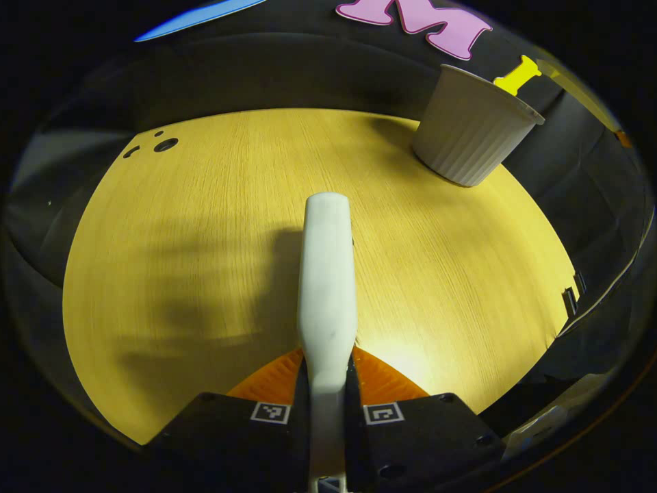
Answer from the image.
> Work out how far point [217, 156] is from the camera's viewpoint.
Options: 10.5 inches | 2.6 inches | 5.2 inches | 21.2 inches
10.5 inches
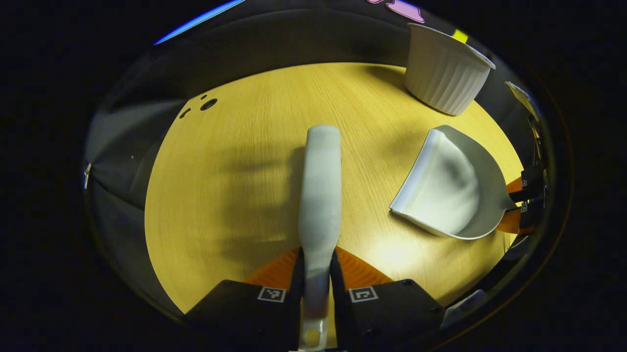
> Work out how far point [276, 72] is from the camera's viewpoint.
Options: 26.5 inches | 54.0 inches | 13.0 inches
13.0 inches
